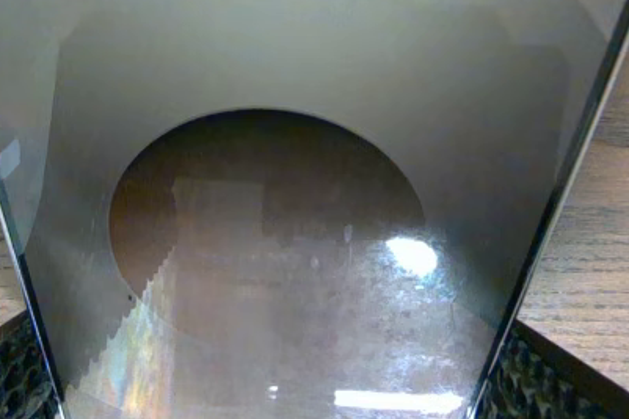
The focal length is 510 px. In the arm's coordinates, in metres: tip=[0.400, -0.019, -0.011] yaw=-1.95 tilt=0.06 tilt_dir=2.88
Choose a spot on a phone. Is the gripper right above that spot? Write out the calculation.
Phone: at (286, 63)
Spot straight below the gripper: (276, 339)
Error right in the image ≈ 0.002 m
Error up in the image ≈ 0.055 m
Image right, in the arm's axes = (cos(yaw), sin(yaw)) = (cos(-1.95), sin(-1.95)) = (-0.370, -0.929)
Image up, in the arm's axes = (-sin(yaw), cos(yaw)) = (0.929, -0.370)
Move = error right * image right + error up * image up = 0.002 * (-0.370, -0.929) + 0.055 * (0.929, -0.370) = (0.050, -0.022) m
Goal = tip + move = (0.400, -0.019) + (0.050, -0.022) = (0.450, -0.041) m
Length of the move = sqrt(0.050^2 + (-0.022)^2) = 0.055 m
Lined up (within 0.02 m)? 0.055 >= 0.02, so no
